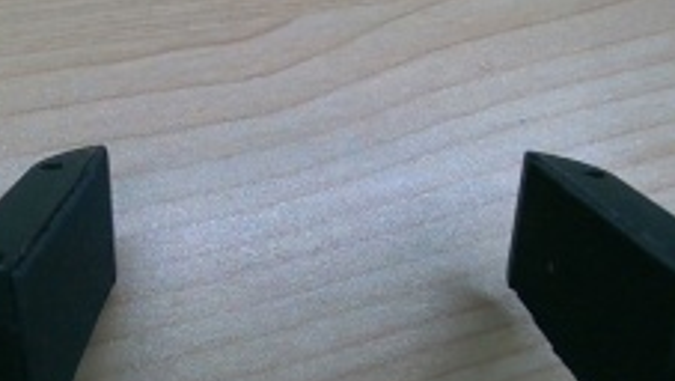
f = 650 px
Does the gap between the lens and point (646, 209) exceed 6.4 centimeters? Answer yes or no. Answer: yes
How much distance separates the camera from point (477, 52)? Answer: 14.6 centimeters
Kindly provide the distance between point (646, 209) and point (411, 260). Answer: 4.6 centimeters
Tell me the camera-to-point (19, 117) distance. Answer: 11.7 centimeters
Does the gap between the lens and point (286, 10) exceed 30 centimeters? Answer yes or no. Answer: no
